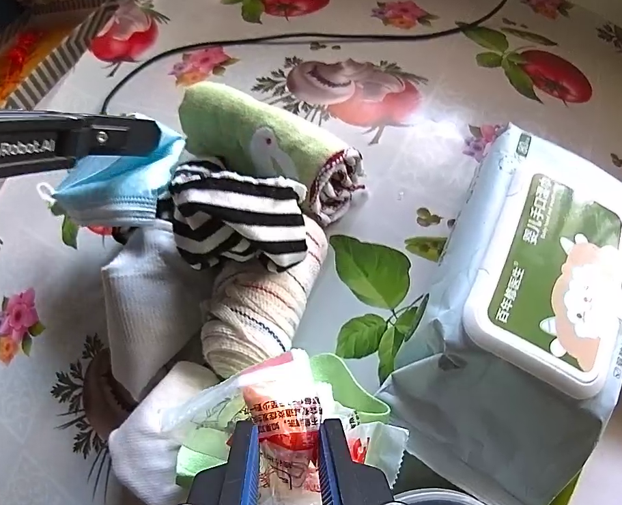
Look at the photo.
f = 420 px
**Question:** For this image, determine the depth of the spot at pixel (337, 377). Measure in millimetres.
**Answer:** 170 millimetres.

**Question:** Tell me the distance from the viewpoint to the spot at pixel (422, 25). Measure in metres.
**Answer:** 0.323 metres.

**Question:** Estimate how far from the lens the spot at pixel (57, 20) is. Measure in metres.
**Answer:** 0.433 metres.

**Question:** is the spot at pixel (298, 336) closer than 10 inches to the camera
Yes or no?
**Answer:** Yes.

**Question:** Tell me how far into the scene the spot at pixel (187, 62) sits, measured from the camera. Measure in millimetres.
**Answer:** 331 millimetres.

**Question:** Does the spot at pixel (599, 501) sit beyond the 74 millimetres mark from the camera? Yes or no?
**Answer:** Yes.

